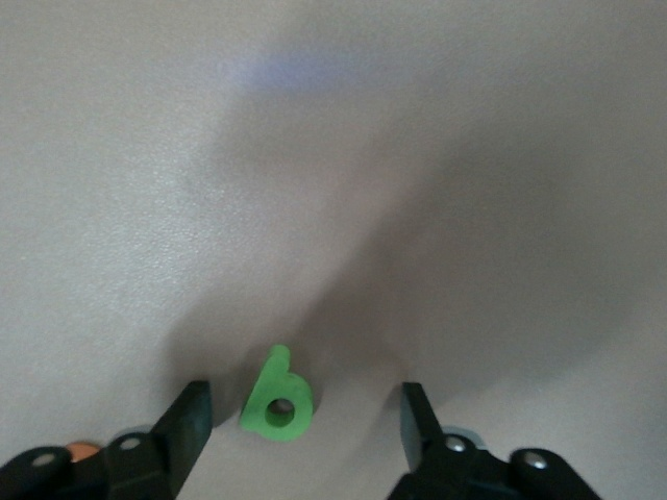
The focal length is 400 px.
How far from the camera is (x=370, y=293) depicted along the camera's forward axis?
0.146 metres

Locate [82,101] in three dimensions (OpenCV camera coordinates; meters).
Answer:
(-0.082, -0.049, 0.130)

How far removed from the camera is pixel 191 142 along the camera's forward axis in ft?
0.440

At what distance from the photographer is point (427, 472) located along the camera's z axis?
0.097m

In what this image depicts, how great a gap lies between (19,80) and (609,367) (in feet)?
0.765

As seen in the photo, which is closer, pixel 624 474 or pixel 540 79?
pixel 540 79

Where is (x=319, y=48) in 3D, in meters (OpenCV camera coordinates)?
(-0.005, -0.066, 0.130)

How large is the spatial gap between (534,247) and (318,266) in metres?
0.079

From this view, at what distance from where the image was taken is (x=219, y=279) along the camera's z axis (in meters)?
0.143

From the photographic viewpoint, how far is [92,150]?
133mm

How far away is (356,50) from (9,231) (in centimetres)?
13.2

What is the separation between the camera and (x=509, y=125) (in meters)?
0.138

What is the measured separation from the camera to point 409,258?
0.475ft

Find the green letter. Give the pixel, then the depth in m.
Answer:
(277, 402), 0.151 m

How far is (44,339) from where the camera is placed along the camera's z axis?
0.473 feet

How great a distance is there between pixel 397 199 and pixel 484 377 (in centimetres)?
7.7

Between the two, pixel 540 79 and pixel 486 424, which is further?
pixel 486 424
